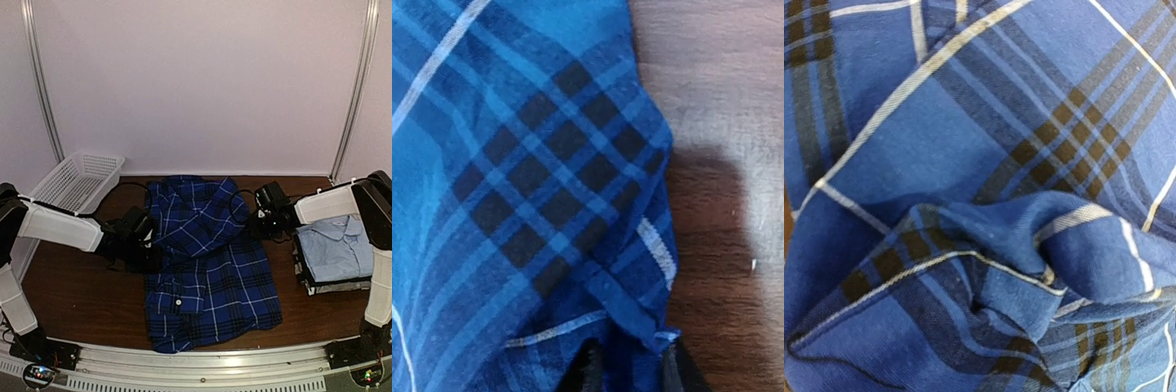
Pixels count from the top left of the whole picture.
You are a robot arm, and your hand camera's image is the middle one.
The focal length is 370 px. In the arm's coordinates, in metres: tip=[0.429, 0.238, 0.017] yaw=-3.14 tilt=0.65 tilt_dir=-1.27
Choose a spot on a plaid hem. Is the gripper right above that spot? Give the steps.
Plaid hem: at (470, 120)
Where the gripper would land: (631, 356)
Gap right in the image ≈ -0.037 m
Gap up in the image ≈ 0.064 m
Image right, in the arm's axes = (cos(yaw), sin(yaw)) = (cos(-3.14), sin(-3.14)) = (-1.000, -0.002)
Image up, in the arm's axes = (-sin(yaw), cos(yaw)) = (0.002, -1.000)
Move = gap right · image right + gap up · image up = -0.037 · (-1.000, -0.002) + 0.064 · (0.002, -1.000) = (0.037, -0.064) m
Target = tip + move = (0.429, 0.238) + (0.037, -0.064) = (0.466, 0.174) m
Length of the move = √(0.037² + (-0.064)²) = 0.074 m
Lined up (within 0.02 m)? 0.074 ≥ 0.02, so no
